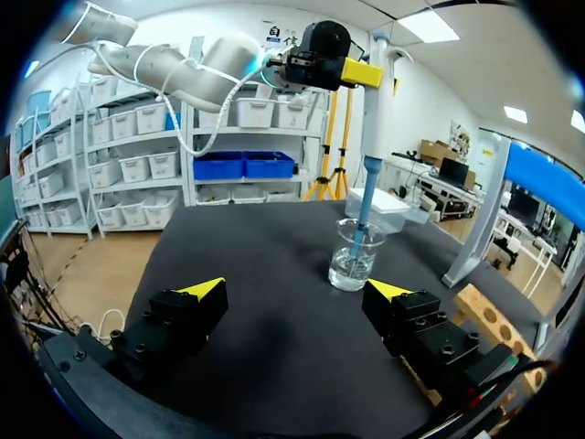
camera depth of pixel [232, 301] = 21 centimetres.
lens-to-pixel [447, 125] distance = 268 centimetres.
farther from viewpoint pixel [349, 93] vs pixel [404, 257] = Pixel [349, 93].
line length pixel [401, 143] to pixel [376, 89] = 298 centimetres.
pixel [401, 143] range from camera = 251 centimetres.
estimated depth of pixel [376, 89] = 15 centimetres.
